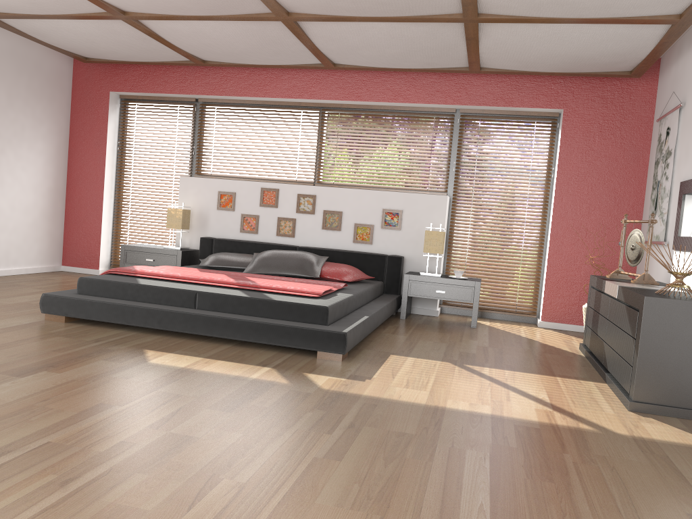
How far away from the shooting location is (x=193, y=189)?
256 inches

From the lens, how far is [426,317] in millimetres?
5843

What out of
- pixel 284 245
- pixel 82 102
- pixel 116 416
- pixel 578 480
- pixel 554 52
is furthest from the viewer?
pixel 82 102

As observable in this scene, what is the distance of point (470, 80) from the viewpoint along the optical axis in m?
5.89

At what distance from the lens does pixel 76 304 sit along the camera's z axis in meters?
4.07

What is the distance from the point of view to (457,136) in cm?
614

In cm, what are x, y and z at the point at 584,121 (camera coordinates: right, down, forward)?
(225, -130, 566)

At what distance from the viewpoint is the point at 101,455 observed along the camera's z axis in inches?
80.0

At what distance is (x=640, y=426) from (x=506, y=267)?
3.31 metres

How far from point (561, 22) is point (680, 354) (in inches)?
94.6

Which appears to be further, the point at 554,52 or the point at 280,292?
the point at 554,52

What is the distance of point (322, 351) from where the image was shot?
3.69 meters

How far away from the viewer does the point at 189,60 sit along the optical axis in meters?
6.24

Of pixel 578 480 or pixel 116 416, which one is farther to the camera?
pixel 116 416

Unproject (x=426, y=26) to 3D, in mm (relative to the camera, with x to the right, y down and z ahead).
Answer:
(601, -1747, 4498)

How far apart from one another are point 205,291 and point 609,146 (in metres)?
3.98

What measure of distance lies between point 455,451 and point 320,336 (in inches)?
58.2

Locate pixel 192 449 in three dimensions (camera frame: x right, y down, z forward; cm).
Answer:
(-55, 68, 214)

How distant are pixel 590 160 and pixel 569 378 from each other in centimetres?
271

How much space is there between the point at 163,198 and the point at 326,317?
381 centimetres

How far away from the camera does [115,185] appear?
707 cm

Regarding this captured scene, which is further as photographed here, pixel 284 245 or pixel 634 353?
pixel 284 245

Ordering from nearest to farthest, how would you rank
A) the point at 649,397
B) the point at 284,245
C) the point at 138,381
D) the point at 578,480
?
the point at 578,480, the point at 138,381, the point at 649,397, the point at 284,245
